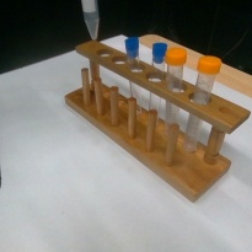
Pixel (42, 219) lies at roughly 10.4 inches from the camera.
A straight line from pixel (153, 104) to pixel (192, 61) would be 10.5 inches long.
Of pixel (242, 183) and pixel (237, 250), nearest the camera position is pixel (237, 250).
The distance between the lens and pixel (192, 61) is 22.2 inches.
